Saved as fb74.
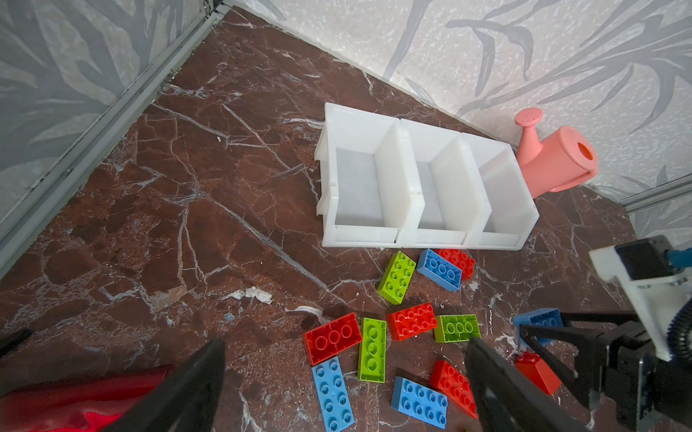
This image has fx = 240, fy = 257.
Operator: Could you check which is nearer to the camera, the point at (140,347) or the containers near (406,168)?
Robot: the point at (140,347)
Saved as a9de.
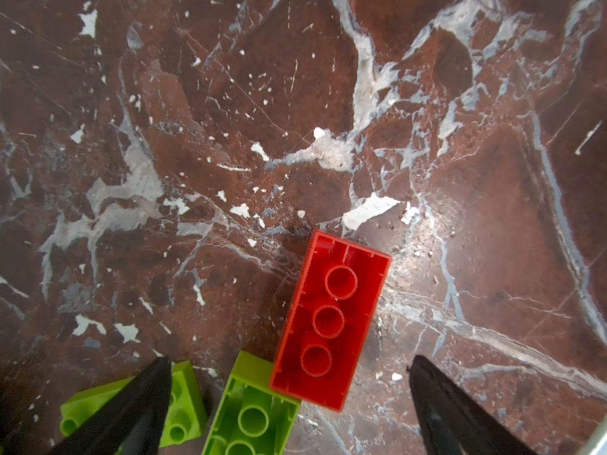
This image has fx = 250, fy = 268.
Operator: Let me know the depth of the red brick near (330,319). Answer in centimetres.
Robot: approx. 10.7 cm
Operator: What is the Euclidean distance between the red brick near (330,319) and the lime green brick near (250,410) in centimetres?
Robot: approx. 5.2 cm
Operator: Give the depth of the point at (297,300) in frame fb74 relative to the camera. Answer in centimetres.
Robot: approx. 30.2 cm
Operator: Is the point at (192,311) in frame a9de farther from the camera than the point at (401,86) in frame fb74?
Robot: no
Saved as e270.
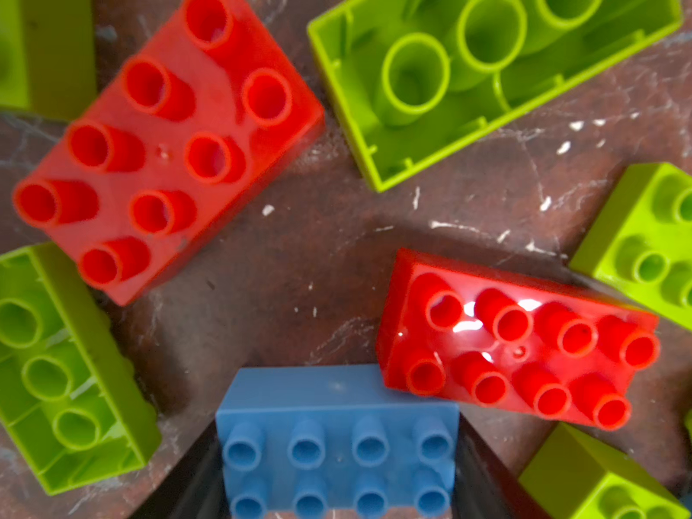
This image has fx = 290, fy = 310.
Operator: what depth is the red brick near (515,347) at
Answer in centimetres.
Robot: approx. 7.4 cm
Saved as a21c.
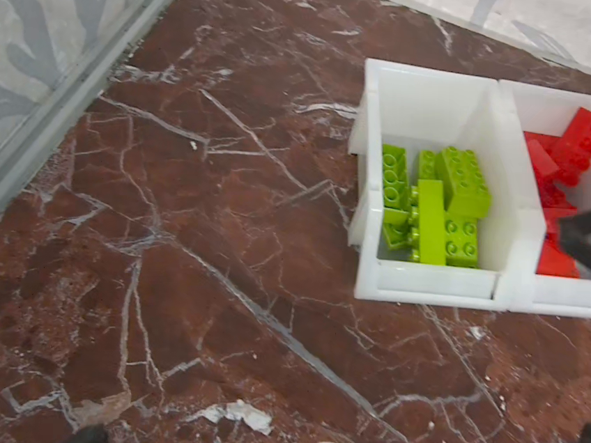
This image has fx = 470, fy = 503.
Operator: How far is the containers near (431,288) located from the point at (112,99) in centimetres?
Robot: approx. 31.7 cm
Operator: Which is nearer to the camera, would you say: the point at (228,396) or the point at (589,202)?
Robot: the point at (228,396)
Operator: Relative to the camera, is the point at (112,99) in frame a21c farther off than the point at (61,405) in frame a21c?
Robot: yes
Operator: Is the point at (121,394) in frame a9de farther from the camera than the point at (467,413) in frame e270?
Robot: no
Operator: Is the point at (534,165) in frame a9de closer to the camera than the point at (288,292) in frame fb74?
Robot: yes
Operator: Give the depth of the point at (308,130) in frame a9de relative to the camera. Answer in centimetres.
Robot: approx. 12.2 cm
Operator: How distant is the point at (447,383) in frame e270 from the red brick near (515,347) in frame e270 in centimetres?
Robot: approx. 1.9 cm
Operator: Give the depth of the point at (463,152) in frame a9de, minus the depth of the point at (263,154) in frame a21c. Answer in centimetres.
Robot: -30.2 cm
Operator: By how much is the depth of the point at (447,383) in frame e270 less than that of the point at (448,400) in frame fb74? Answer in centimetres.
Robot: 24.3 cm
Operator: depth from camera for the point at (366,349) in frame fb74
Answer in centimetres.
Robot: approx. 29.9 cm
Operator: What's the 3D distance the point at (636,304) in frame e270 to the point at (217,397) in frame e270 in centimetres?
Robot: approx. 13.6 cm
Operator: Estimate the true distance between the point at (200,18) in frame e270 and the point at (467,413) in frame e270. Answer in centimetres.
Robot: approx. 12.3 cm
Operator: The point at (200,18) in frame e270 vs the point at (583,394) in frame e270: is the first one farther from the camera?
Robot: no
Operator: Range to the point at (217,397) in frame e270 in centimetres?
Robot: approx. 9.5 cm
